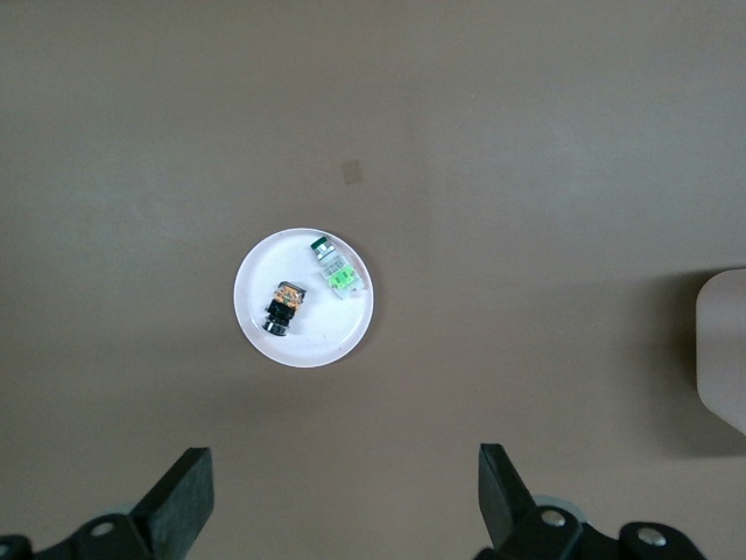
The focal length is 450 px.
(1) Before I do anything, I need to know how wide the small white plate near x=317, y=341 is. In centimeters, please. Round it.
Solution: 19
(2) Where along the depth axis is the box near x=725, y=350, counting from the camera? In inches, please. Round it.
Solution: 21
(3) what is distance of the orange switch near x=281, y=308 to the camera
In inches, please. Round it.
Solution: 23
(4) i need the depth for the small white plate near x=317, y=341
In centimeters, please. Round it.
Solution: 62
